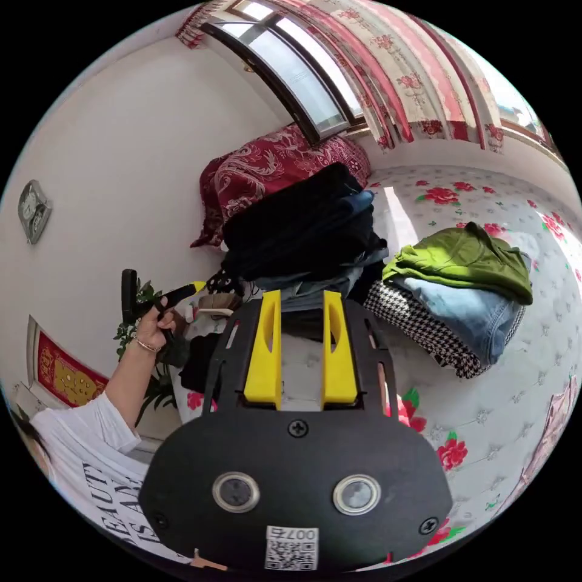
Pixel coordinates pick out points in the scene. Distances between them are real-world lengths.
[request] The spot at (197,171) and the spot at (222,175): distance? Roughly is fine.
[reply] 36 centimeters
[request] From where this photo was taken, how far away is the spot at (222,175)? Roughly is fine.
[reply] 62 centimeters
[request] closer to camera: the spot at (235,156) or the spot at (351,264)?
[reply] the spot at (351,264)
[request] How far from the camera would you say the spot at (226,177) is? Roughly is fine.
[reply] 62 centimeters
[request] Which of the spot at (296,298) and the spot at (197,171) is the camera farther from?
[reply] the spot at (197,171)
